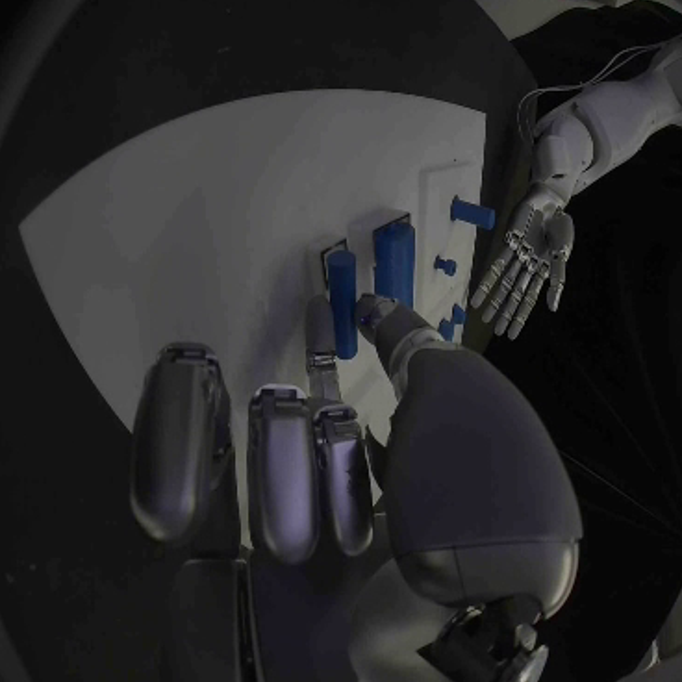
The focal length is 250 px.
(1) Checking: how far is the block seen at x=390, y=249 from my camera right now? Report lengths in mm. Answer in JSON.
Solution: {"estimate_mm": 154}
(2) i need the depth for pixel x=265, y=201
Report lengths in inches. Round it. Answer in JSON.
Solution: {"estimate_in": 5}
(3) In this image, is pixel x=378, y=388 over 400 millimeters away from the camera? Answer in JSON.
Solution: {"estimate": false}
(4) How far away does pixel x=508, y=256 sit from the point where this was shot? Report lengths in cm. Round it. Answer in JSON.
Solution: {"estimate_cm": 30}
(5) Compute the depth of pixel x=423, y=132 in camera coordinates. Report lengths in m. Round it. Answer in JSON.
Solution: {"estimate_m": 0.18}
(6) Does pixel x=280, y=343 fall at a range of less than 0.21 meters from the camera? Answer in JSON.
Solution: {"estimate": true}
